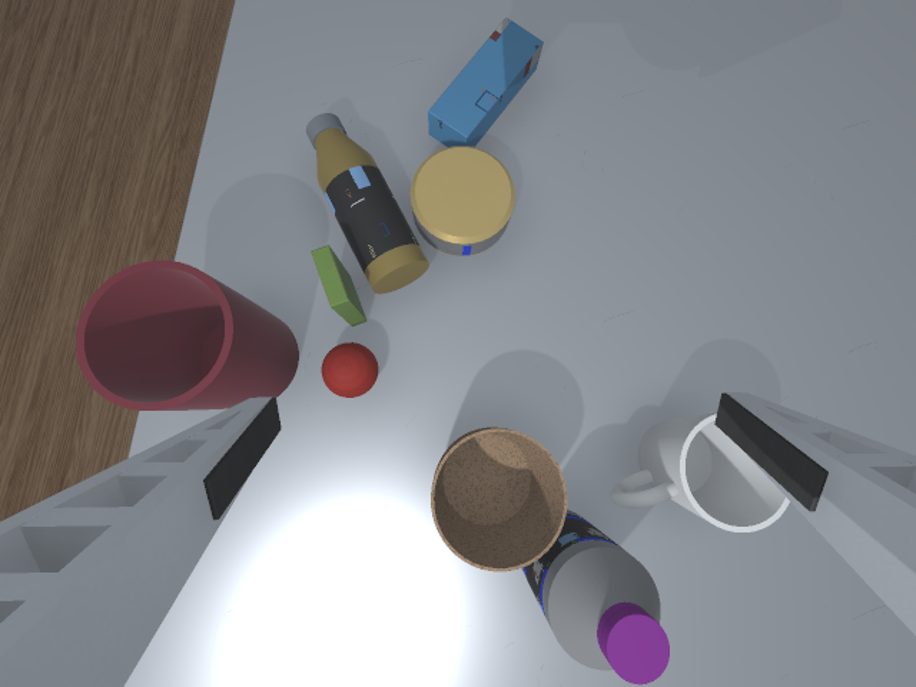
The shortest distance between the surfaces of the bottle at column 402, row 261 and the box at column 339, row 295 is 12mm.
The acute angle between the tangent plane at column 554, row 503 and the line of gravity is 1 deg.
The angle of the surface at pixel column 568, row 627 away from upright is 35 deg.
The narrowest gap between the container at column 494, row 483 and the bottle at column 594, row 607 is 4mm.
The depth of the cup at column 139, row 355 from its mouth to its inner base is 110mm.
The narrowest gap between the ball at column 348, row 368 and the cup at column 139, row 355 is 26mm.
